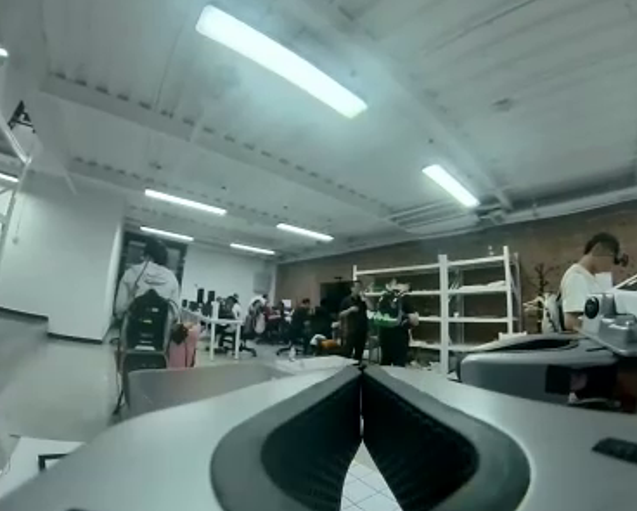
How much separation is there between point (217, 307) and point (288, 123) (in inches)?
149.91

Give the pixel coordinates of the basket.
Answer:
(182, 387)

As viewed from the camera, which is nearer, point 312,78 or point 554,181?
point 312,78

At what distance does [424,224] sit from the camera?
4.320 m

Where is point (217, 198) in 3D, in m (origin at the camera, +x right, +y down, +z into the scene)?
(-1.874, -1.023, 4.688)

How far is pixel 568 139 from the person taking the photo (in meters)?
1.936

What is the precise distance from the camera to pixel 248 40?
1.242m

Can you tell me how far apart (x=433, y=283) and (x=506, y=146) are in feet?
8.923

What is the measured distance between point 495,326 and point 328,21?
4.315 meters

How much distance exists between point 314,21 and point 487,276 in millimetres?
4141

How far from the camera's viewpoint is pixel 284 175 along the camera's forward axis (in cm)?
335.7

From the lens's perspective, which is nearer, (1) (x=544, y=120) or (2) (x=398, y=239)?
(1) (x=544, y=120)

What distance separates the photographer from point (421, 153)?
2.781 meters

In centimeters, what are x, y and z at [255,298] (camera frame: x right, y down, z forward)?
(-139.5, 95.3, 578.5)

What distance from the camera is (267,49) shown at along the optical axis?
1.298m

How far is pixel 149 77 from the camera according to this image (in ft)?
6.419

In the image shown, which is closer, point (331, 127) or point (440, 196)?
point (331, 127)

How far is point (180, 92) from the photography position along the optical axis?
2.176m
